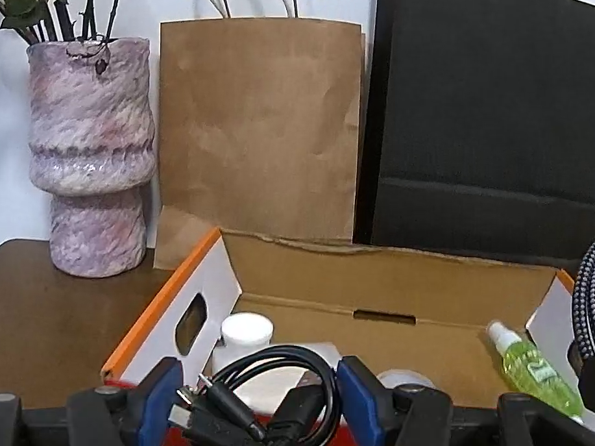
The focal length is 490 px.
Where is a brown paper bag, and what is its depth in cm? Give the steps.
Location: (258, 97)
Endpoints: (159, 102), (358, 106)
Size in pixels = √((358 - 159)² + (106 - 102)²) = 199 px
Physical size ≈ 20.4 cm
Distance from the camera = focal length × physical size / size in pixels = 490 × 20.4 / 199 = 50.2 cm
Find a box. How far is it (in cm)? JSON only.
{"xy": [399, 308], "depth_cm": 43.7}
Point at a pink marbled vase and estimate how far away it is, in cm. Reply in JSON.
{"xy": [93, 130], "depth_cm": 41.6}
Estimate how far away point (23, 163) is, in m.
0.57
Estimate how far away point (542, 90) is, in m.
0.38
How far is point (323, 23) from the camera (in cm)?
43.1
